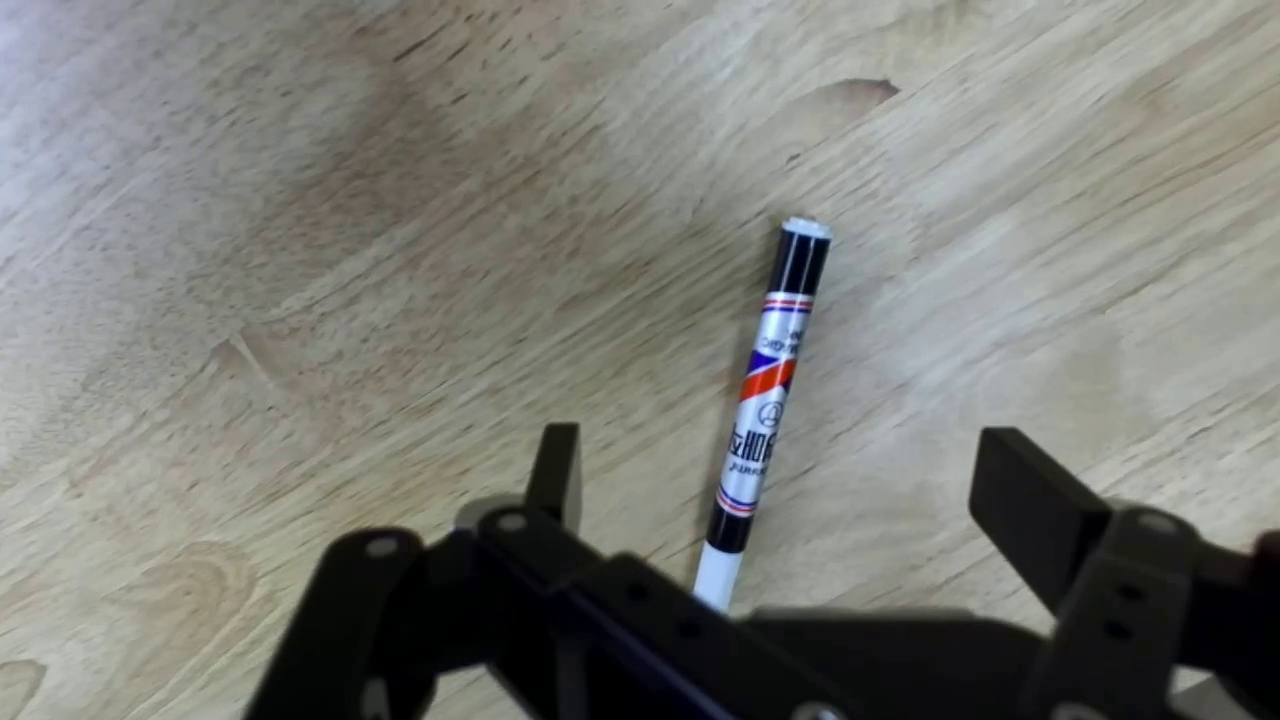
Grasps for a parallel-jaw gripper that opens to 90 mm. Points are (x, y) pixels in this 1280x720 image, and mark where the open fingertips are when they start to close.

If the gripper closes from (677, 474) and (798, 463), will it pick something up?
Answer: Yes

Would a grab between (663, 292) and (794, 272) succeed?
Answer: No

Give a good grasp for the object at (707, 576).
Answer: [[699, 407], [802, 425]]

